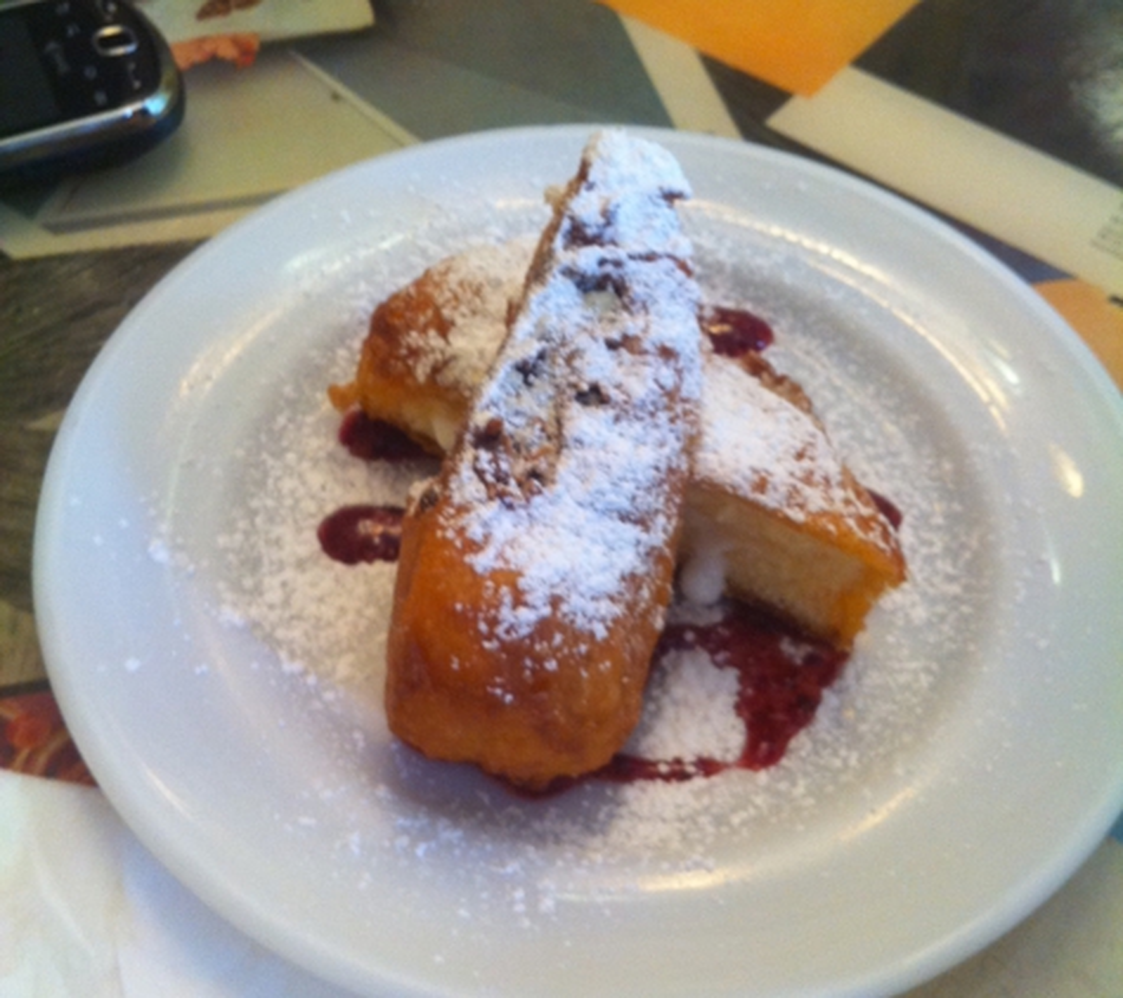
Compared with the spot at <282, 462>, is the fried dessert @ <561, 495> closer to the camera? Yes.
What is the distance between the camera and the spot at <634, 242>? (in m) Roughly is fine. The spot at <634, 242> sits about 0.32 m away.
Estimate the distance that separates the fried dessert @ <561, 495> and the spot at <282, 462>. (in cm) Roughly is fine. They're about 9 cm apart.
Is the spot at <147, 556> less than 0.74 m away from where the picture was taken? Yes.
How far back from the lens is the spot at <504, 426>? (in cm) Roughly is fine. Its depth is about 30 cm.
